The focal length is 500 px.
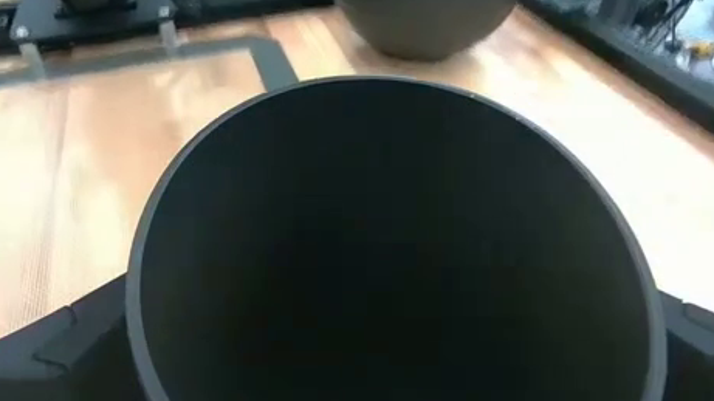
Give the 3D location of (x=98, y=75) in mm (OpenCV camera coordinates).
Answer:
(-193, -94, 357)

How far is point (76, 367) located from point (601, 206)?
0.264 feet

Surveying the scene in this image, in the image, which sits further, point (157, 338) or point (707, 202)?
point (707, 202)

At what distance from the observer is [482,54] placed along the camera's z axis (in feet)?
1.297

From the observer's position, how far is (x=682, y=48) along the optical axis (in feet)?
7.004

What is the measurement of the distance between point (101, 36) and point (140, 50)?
3.3cm

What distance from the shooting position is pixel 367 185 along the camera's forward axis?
4.56 inches

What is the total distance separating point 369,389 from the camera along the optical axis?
0.532 ft

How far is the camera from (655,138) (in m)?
0.326

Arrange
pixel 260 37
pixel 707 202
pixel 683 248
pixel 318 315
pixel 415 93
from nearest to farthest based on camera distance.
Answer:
pixel 415 93, pixel 318 315, pixel 683 248, pixel 707 202, pixel 260 37

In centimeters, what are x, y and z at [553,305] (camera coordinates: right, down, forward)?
(3.6, 1.9, 9.7)

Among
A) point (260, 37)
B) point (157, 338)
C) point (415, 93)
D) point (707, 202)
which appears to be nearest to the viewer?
point (157, 338)

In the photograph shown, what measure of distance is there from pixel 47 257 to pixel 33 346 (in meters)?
0.208

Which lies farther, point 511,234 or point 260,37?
point 260,37

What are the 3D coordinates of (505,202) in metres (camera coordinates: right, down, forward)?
(0.030, 0.000, 0.104)

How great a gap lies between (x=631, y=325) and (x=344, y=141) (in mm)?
61

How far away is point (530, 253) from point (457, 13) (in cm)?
25.9

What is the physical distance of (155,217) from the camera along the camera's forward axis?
7.8 centimetres

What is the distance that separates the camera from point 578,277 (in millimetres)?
89

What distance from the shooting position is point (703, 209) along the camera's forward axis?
0.929ft

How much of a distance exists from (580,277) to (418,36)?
28.4 cm

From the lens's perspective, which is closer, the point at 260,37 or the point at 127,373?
the point at 127,373

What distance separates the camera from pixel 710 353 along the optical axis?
6.6 cm
